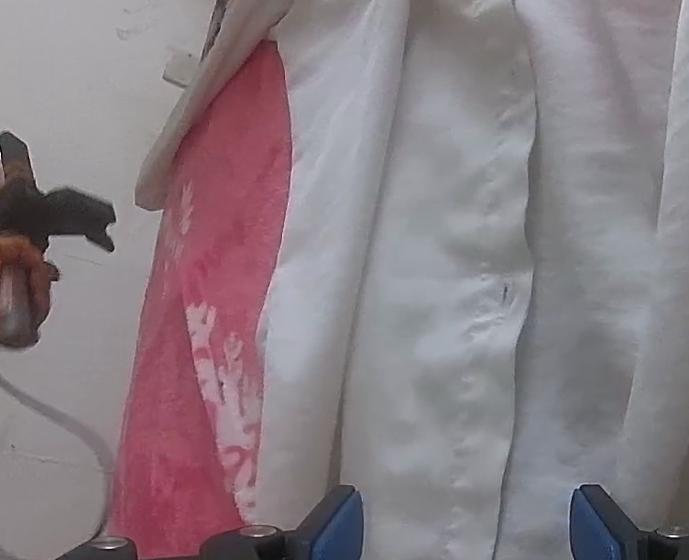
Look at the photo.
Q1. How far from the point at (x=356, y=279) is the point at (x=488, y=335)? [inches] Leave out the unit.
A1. 2.7

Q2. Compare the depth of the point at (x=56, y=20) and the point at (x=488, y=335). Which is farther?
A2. point at (x=56, y=20)

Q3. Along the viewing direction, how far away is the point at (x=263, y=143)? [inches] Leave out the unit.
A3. 15.4

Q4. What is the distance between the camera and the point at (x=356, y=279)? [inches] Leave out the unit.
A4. 9.9

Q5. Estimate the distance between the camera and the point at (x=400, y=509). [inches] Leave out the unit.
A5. 8.2

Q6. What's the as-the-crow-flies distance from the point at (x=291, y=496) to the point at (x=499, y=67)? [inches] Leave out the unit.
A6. 6.7

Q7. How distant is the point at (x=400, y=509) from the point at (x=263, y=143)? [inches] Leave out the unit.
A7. 9.7

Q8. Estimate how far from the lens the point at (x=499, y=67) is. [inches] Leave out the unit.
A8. 8.8

